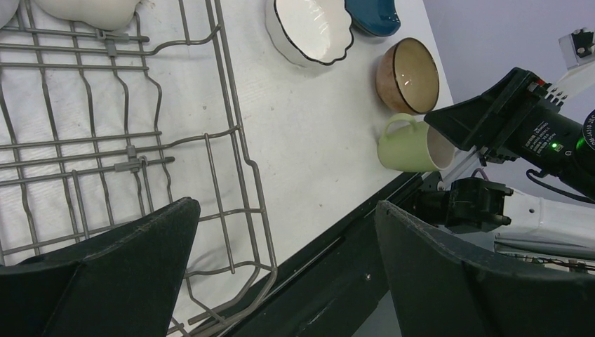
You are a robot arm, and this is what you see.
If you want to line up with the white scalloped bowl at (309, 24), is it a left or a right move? right
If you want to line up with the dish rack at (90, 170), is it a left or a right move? left
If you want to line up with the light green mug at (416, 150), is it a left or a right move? right
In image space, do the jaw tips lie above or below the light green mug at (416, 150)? below
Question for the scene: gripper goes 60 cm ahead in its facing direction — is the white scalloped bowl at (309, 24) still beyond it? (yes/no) no
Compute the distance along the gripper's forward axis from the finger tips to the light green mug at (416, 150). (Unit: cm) approx. 23.8 cm
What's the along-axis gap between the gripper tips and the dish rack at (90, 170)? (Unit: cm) approx. 9.8 cm
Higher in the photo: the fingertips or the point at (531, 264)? the fingertips
